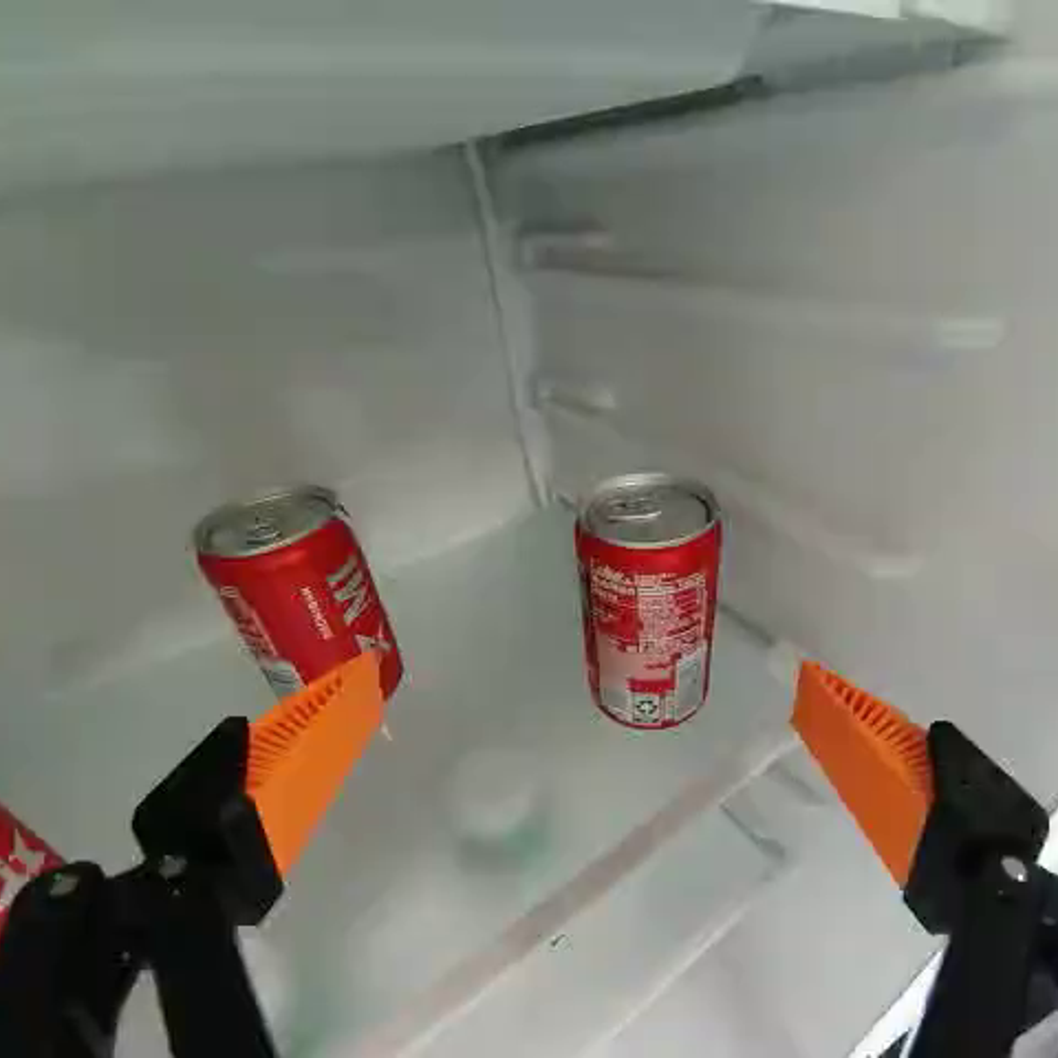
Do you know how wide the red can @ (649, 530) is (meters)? 0.050
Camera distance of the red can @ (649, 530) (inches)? 7.4
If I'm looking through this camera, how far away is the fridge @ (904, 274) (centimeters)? 16.3
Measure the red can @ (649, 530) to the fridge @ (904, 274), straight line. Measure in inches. 4.5
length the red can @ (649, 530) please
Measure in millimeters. 110
